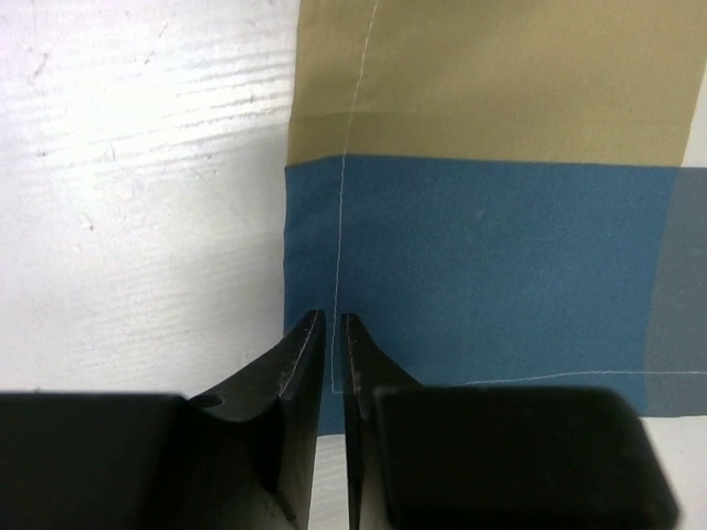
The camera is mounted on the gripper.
The mat seen at (486, 255) has a depth from the camera of 16 centimeters.
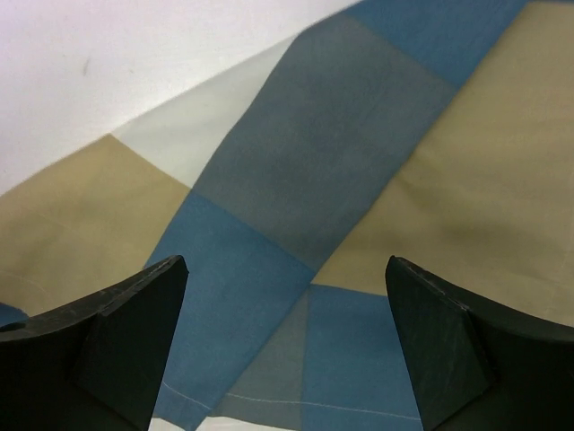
The placemat seen at (404, 180) has a depth from the camera of 22 centimeters.
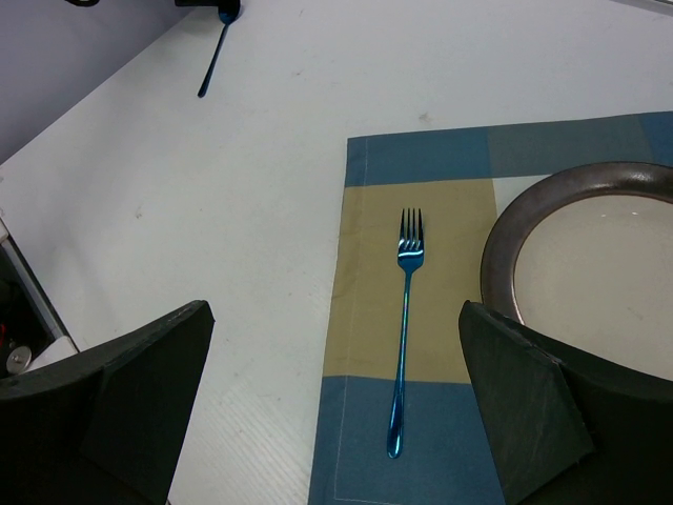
The dark-rimmed plate seen at (502, 263) has a depth from the camera of 34 centimeters.
